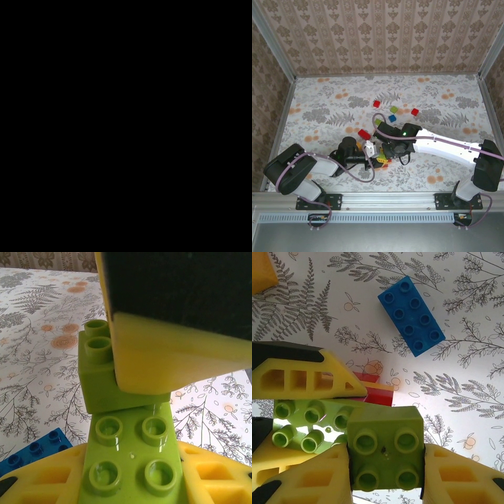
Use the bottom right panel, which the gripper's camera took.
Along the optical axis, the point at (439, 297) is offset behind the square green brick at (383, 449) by 10.6 cm.
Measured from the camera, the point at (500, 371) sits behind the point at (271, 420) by 4.5 cm.
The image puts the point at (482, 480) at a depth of 6.4 cm.
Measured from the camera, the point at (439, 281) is 18.6 cm away.
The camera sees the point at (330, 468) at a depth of 7.1 cm.
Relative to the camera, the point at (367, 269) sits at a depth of 19.3 cm.
